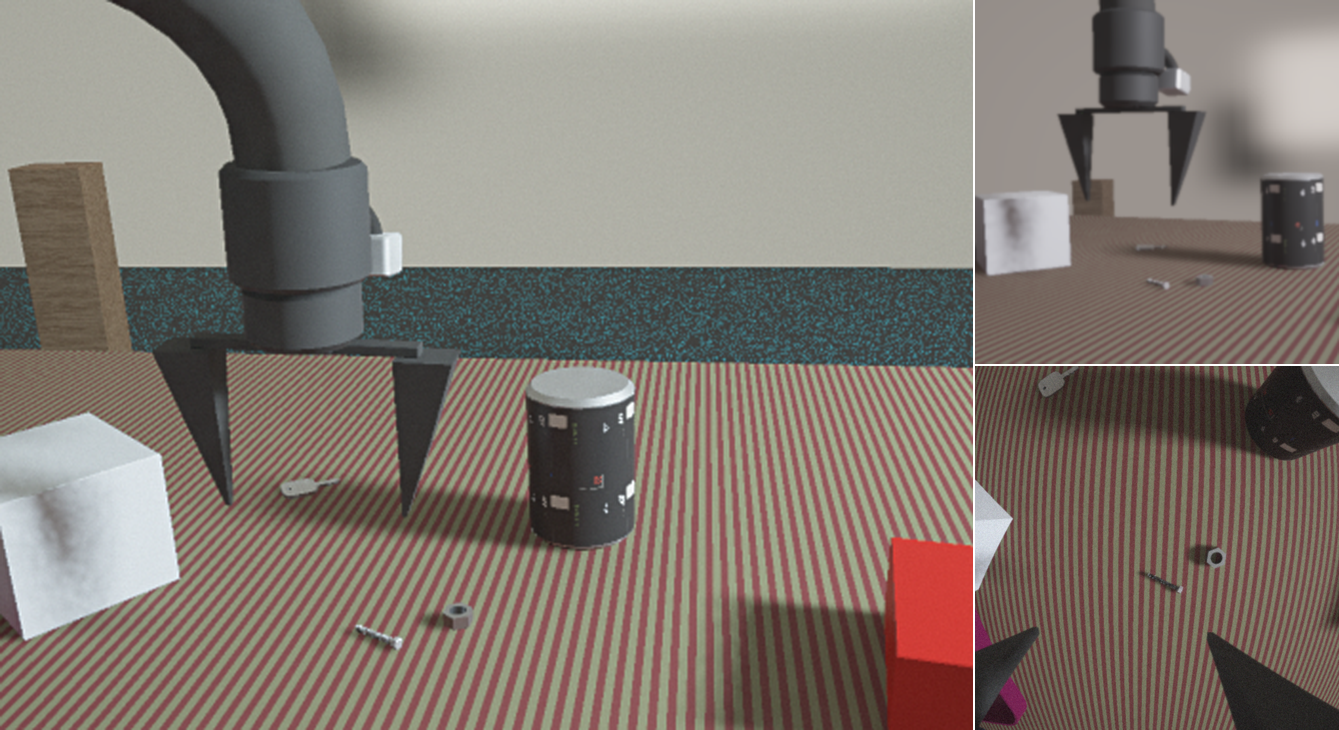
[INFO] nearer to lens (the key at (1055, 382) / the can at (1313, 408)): The can
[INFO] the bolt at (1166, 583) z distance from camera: 20.7 cm
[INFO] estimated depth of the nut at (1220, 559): 20.2 cm
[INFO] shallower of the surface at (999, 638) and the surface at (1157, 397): The surface at (1157, 397)
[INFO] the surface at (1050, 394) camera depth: 18.5 cm
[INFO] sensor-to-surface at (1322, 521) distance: 19.9 cm
